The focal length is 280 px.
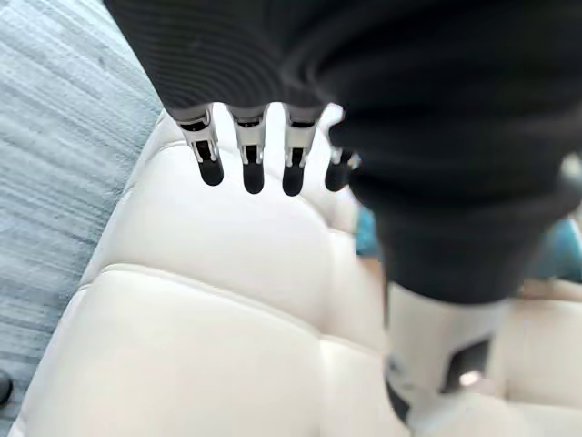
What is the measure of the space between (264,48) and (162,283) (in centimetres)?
30.3

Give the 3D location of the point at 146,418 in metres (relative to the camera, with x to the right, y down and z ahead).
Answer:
(-0.140, 0.169, 0.263)

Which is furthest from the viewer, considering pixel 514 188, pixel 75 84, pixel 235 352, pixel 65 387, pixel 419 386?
pixel 75 84

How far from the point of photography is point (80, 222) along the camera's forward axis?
1.962 feet

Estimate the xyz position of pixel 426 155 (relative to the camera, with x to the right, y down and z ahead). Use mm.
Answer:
(23, -14, 50)

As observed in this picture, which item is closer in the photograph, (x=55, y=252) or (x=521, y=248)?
(x=521, y=248)

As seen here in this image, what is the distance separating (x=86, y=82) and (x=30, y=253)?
0.421 metres

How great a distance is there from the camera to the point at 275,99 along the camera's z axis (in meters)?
0.085

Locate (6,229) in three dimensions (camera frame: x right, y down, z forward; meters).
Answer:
(-0.538, -0.010, 0.521)

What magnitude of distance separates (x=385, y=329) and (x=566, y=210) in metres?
0.562

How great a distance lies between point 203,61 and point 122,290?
11.83 inches

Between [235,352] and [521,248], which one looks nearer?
[521,248]

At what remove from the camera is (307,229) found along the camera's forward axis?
0.475 m

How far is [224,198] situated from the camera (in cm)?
38.2

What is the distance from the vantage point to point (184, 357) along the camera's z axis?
0.297 metres

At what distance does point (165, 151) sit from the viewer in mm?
392

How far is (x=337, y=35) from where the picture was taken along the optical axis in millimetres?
50

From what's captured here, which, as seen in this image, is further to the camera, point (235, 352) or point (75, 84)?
point (75, 84)

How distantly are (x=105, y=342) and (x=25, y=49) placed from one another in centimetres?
73.4

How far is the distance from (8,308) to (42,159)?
0.971ft

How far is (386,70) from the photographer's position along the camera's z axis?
0.160 ft

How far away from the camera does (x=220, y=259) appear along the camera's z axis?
13.96 inches

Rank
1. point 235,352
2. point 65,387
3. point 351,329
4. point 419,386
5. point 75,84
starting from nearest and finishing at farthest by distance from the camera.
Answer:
1. point 419,386
2. point 65,387
3. point 235,352
4. point 351,329
5. point 75,84
